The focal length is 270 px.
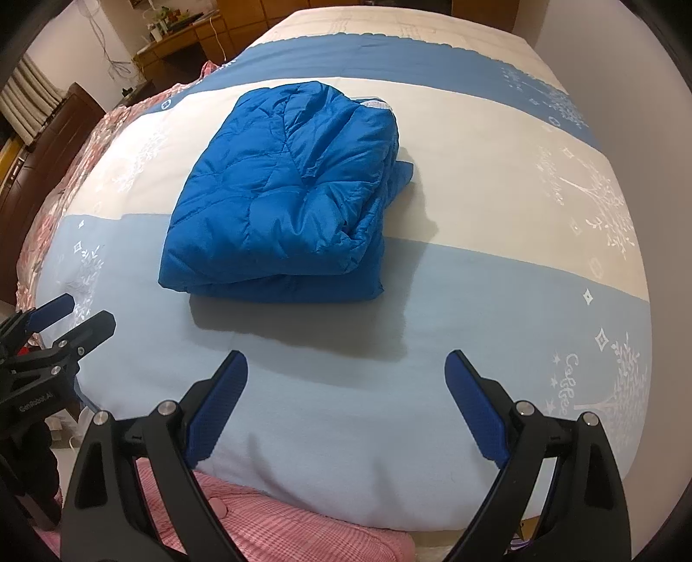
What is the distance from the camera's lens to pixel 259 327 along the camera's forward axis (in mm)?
269

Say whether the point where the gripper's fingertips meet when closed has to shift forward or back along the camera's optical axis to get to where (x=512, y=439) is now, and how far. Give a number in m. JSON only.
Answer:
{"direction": "back", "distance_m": 0.069}

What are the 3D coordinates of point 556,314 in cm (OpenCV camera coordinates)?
(25.1, 3.6, 24.1)

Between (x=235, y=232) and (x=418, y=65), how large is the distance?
1.735 ft

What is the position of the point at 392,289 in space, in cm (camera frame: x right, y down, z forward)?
(4.8, 0.5, 26.9)

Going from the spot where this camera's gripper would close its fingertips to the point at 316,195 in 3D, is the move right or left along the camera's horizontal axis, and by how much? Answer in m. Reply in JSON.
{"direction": "left", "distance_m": 0.024}

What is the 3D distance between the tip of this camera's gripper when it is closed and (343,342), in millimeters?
131

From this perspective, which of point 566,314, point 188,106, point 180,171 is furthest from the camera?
point 188,106

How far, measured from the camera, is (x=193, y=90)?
0.449 metres

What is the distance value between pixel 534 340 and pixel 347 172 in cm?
26.2

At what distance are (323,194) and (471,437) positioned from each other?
0.269 metres

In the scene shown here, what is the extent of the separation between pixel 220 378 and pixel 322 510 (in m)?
0.234

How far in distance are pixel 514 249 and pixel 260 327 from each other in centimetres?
30.6

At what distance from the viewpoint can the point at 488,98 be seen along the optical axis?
35.8cm

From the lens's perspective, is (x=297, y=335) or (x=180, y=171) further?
(x=180, y=171)

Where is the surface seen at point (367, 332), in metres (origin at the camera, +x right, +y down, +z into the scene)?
(0.022, 0.047, 0.259)

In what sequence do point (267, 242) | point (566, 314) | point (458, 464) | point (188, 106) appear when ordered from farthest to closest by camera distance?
point (188, 106)
point (566, 314)
point (458, 464)
point (267, 242)

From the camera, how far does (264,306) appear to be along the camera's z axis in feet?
0.905

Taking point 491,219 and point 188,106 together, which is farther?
point 188,106

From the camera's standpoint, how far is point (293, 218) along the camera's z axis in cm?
18.0

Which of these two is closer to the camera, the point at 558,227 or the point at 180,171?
the point at 558,227

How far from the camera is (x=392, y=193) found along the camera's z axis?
0.276 metres

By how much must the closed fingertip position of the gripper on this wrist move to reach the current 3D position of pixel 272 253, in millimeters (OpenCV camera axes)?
(-53, -58, 52)

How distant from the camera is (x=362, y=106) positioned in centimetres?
22.6

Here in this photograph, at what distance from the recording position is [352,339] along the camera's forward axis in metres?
0.259

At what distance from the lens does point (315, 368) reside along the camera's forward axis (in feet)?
0.830

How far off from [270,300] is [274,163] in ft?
0.443
